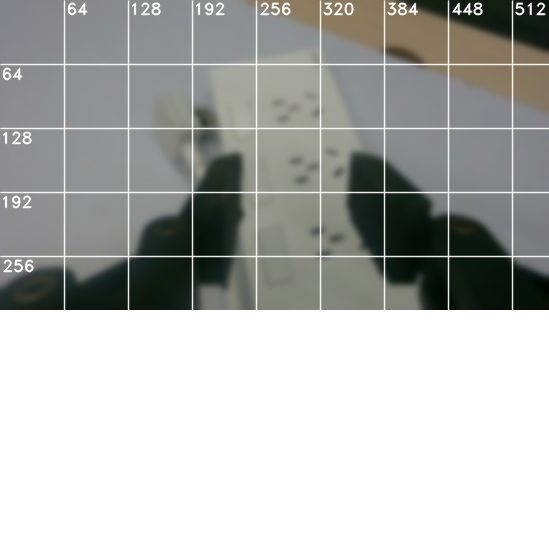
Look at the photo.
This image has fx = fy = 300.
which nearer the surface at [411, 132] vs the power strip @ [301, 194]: the power strip @ [301, 194]
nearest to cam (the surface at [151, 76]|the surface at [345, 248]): the surface at [345, 248]
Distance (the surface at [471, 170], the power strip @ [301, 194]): 0.127 m
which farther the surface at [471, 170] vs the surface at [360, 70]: the surface at [360, 70]
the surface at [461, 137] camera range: 0.220 m
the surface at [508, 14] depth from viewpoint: 1.173 m
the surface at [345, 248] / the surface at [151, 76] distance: 0.197 m
